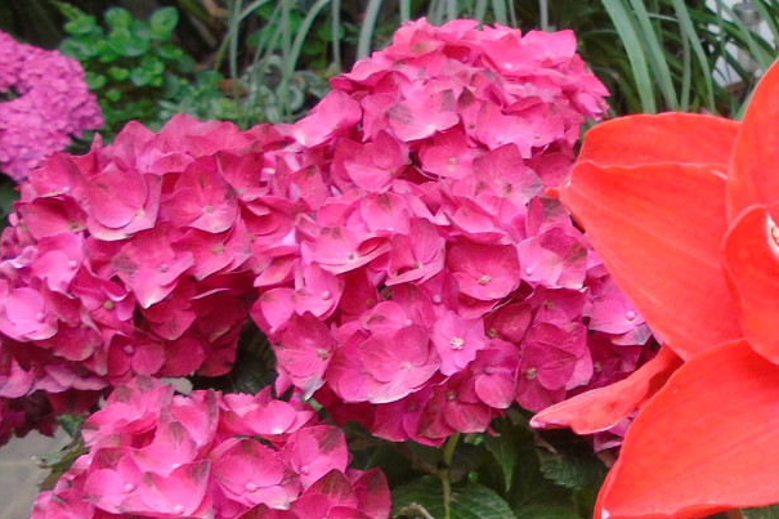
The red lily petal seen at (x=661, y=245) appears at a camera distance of 406 mm.
